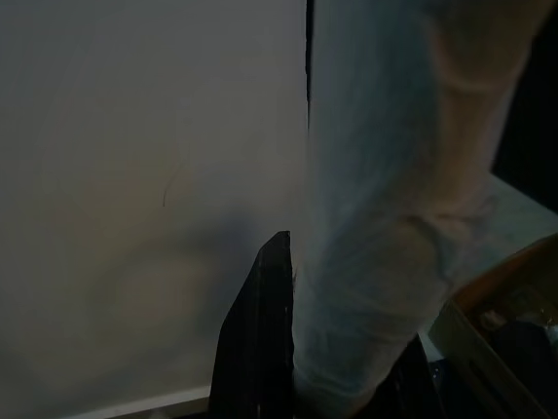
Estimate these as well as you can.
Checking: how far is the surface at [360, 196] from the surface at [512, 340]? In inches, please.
~35.5in
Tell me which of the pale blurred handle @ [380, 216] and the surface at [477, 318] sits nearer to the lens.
the pale blurred handle @ [380, 216]
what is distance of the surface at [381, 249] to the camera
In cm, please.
~6.8cm
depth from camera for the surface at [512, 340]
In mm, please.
~796mm
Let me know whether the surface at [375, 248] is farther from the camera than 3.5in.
no
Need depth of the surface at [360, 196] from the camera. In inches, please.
~2.6in
